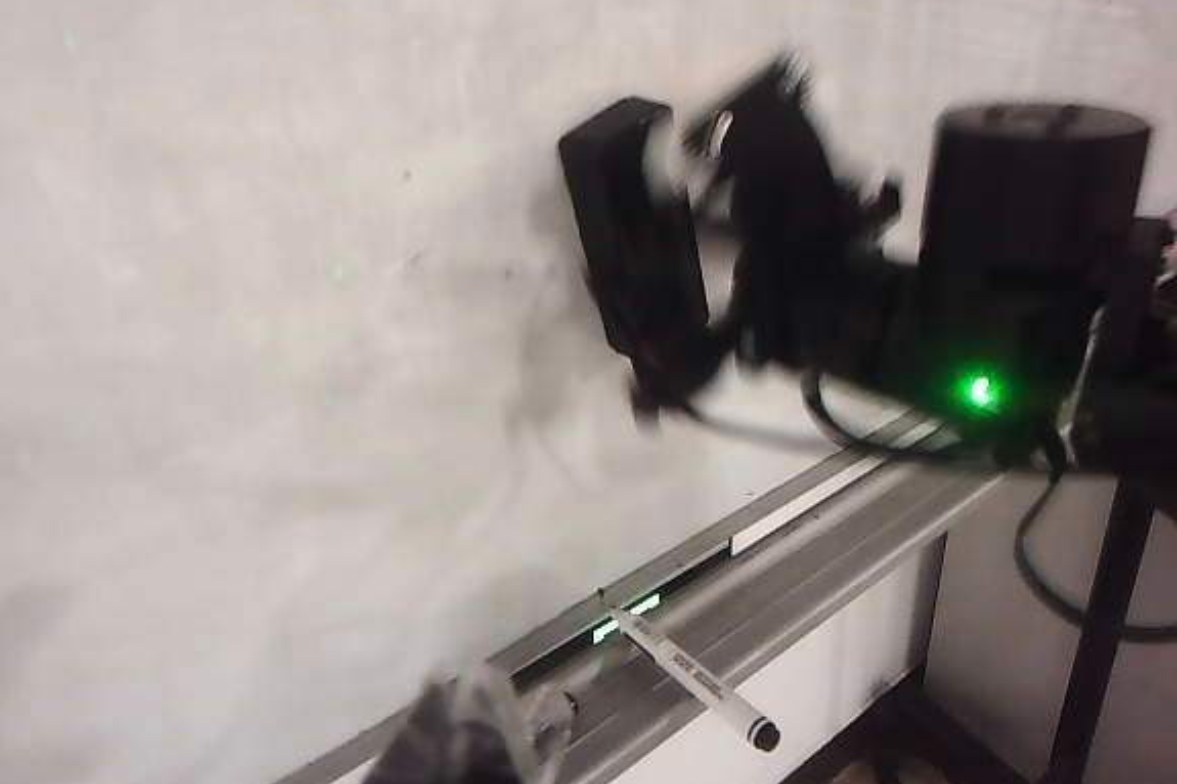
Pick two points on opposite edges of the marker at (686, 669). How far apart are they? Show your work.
True size: about 12.0 cm
Edges: (611, 606), (774, 743)
Size in the image = sqrt((774 - 611)^2 + (743 - 606)^2) = 213 px
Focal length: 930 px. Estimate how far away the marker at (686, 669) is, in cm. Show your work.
Distance from the camera = focal length * true size / size in the image = 930 * 12.0 / 213 = 52.4 cm
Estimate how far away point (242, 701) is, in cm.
41.0
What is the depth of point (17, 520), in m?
0.317
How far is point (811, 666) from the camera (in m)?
1.423
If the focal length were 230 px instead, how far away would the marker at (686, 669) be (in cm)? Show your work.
Distance from the camera = focal length * true size / size in the image = 230 * 12.0 / 213 = 13.0 cm
